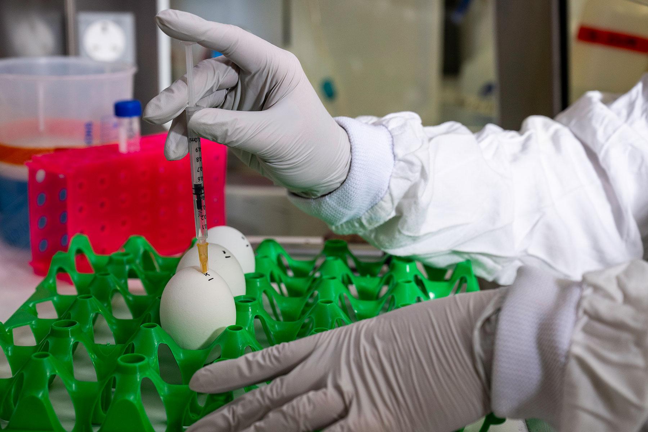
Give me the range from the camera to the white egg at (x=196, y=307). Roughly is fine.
53 cm

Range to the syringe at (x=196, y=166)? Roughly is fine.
57 cm

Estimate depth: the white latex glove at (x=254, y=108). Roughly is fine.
60 cm

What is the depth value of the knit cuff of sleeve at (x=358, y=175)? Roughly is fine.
61 cm

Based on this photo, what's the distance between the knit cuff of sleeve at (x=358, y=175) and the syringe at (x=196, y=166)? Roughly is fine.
11 cm

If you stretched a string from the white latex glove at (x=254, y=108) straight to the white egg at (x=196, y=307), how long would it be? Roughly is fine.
15 cm

